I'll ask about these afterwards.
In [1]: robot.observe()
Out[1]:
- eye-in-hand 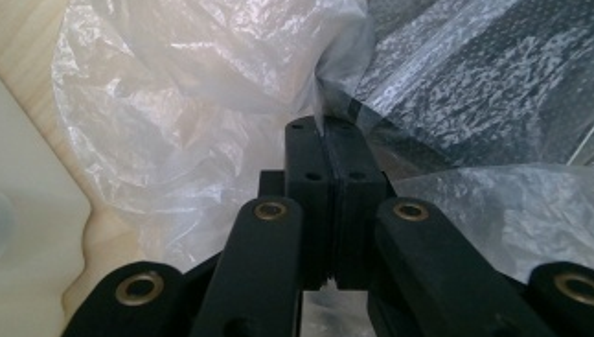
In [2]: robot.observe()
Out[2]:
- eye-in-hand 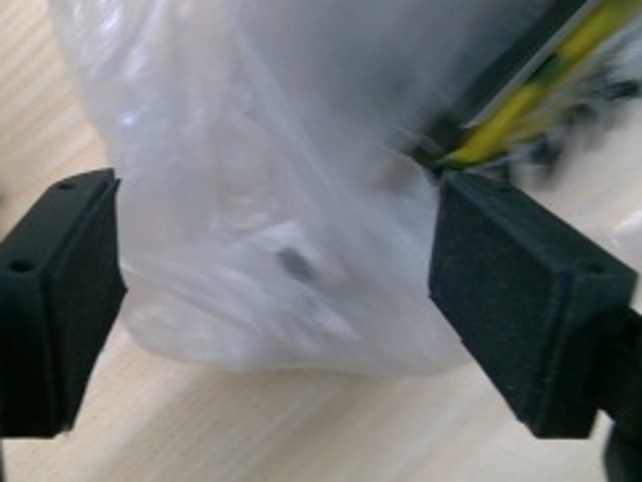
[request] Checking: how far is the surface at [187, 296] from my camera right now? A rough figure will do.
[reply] Around 175 millimetres
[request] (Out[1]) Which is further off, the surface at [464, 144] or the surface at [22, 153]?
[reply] The surface at [22, 153]
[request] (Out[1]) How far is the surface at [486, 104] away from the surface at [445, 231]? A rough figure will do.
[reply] Around 51 millimetres
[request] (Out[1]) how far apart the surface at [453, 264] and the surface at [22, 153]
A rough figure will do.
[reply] Around 138 millimetres
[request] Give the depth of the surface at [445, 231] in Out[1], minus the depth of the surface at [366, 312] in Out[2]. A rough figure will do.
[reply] -104 millimetres
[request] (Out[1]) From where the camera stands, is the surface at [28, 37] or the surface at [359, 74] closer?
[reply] The surface at [359, 74]
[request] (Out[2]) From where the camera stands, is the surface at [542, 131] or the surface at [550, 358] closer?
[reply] The surface at [550, 358]
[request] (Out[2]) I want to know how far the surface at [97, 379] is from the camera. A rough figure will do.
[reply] Around 175 millimetres
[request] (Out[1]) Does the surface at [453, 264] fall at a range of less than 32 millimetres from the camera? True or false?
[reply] False
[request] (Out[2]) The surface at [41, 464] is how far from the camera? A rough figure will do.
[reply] Around 170 millimetres
